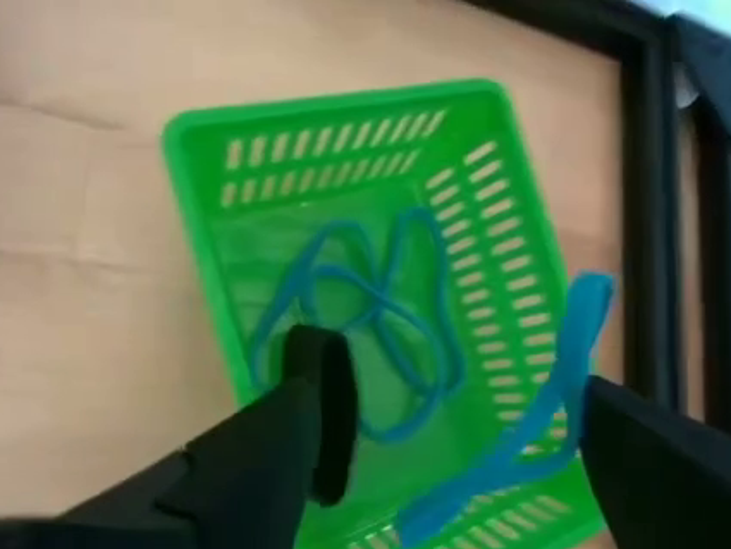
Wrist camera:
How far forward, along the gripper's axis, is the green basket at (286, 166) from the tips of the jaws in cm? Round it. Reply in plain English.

9 centimeters or so.

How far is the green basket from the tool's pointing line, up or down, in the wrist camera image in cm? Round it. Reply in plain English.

Shift 3 centimeters up to line up.

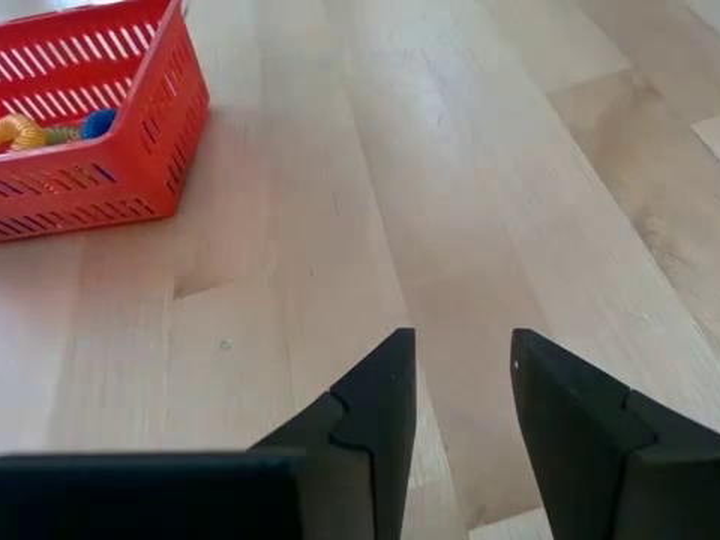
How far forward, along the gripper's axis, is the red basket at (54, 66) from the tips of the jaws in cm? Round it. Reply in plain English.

19 centimeters or so.

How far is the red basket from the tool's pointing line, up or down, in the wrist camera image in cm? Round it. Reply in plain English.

Shift 7 centimeters up to line up.

